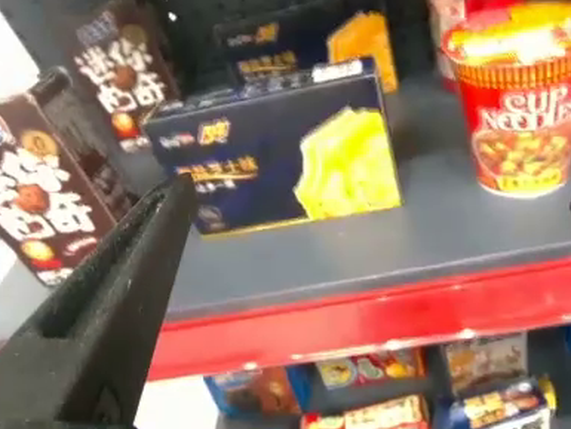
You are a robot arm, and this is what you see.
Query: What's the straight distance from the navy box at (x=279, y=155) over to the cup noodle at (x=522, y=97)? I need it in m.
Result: Close to 0.15 m.
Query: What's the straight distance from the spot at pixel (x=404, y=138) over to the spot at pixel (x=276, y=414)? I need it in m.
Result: Close to 0.44 m.
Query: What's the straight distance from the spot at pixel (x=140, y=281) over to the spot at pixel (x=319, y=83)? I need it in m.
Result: Close to 0.23 m.
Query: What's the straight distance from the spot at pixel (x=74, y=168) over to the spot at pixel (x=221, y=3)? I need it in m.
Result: Close to 0.25 m.
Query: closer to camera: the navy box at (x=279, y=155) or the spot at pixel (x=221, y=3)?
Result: The navy box at (x=279, y=155) is closest.
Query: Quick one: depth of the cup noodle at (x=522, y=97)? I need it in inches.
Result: About 10 in.
